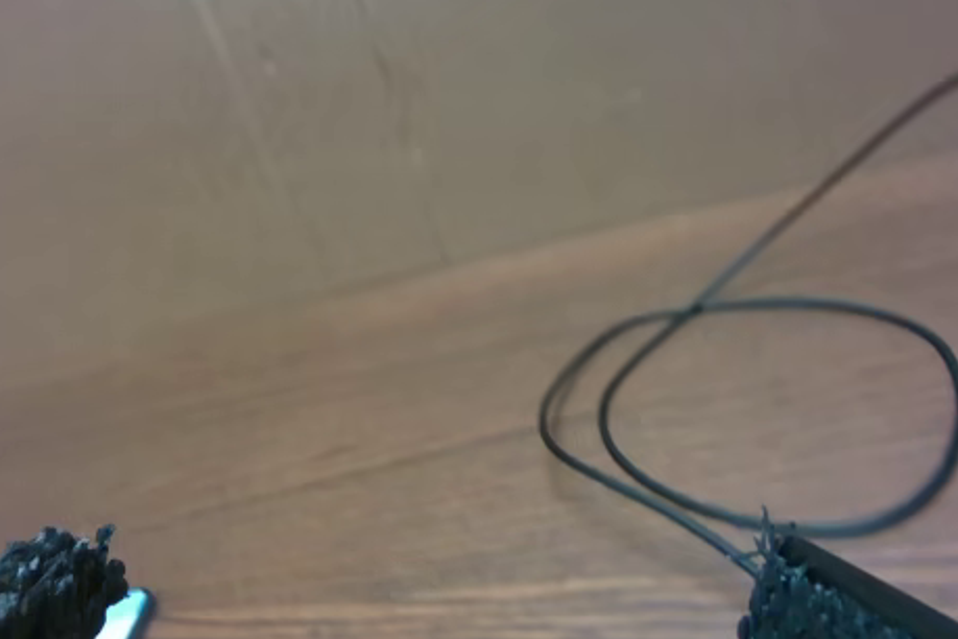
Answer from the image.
required lateral move for the phone: left
gripper advance to level with the phone: 181 mm
TCP vertical move in camera frame for the phone: down
